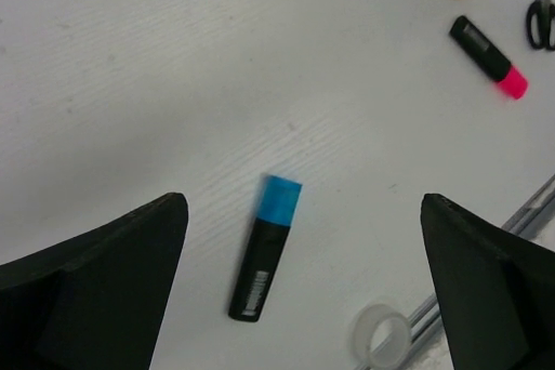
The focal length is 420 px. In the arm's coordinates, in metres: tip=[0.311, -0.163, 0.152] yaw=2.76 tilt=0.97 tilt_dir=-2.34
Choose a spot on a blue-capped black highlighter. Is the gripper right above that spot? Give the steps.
Blue-capped black highlighter: at (264, 248)
Spot straight below the gripper: (199, 176)
Offset right in the picture ≈ 0.041 m
Offset up in the picture ≈ -0.051 m
Picture right, in the arm's axes = (cos(yaw), sin(yaw)) = (cos(2.76), sin(2.76)) = (-0.928, 0.372)
Picture up, in the arm's axes = (-sin(yaw), cos(yaw)) = (-0.372, -0.928)
Move = offset right · picture right + offset up · picture up = 0.041 · (-0.928, 0.372) + (-0.051) · (-0.372, -0.928) = (-0.019, 0.063) m
Target = tip + move = (0.311, -0.163) + (-0.019, 0.063) = (0.292, -0.100) m
Distance to move = √((-0.019)² + 0.063²) = 0.066 m
Lined up (within 0.02 m)? 0.066 ≥ 0.02, so no
